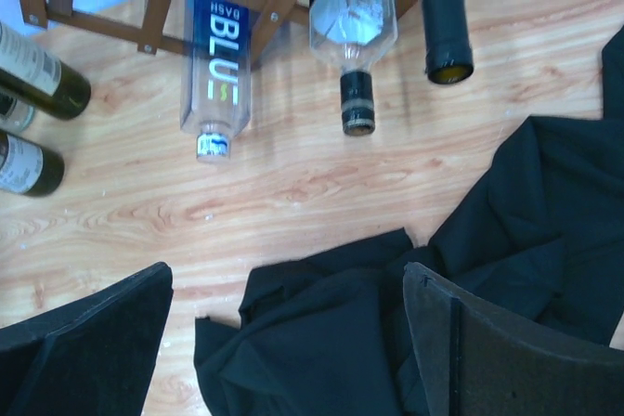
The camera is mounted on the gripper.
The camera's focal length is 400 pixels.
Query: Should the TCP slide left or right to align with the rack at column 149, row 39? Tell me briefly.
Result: I'm going with left.
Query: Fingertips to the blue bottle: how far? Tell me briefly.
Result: approx 30.4 centimetres
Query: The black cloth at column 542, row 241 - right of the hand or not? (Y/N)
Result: Y
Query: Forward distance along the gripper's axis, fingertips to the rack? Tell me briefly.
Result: 34.0 centimetres.
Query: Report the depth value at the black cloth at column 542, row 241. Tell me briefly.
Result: 33.3 centimetres, roughly.
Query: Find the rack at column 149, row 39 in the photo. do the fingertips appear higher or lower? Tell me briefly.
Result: The fingertips are lower in the photo.
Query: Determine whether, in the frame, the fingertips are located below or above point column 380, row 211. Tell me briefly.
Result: In the frame, the fingertips are below point column 380, row 211.
